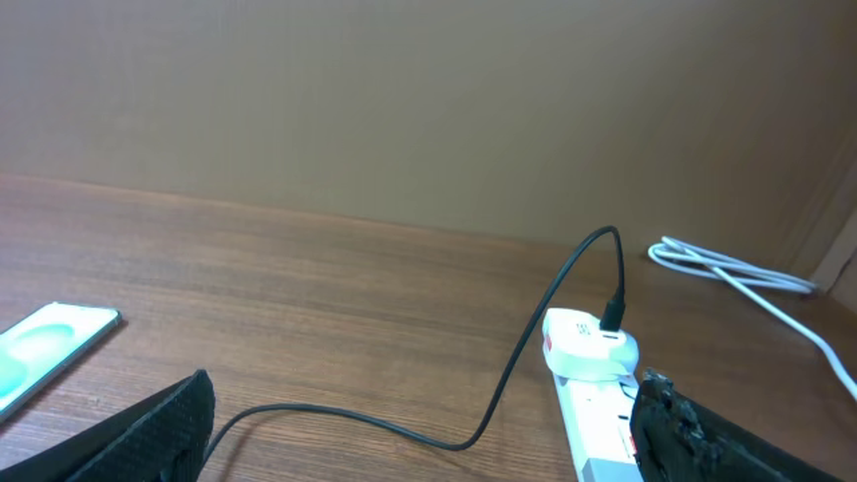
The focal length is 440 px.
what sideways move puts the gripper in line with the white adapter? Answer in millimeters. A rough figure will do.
Should be 127 millimeters right.
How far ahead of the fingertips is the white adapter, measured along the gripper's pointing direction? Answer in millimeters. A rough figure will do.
Around 194 millimeters to go.
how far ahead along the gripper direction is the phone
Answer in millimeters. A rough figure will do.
202 millimeters.
